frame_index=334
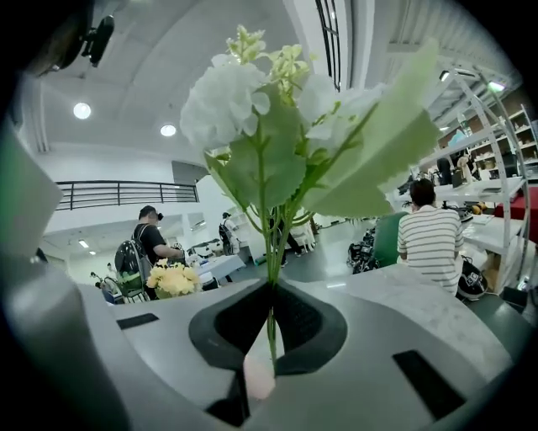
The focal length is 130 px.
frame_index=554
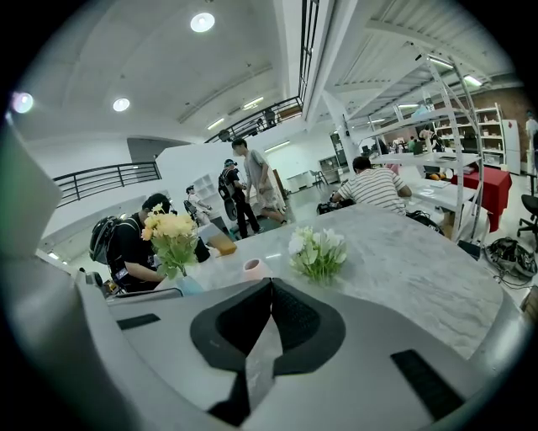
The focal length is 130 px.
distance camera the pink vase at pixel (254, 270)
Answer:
0.21 meters
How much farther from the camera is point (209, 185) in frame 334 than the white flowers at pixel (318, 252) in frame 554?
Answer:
4.23 meters
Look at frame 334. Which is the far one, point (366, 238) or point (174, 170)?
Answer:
point (174, 170)
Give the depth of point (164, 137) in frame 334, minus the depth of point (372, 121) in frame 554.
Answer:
1.63 meters
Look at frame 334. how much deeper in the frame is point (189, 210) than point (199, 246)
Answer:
0.89 meters
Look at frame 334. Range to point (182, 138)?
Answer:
4.12 meters
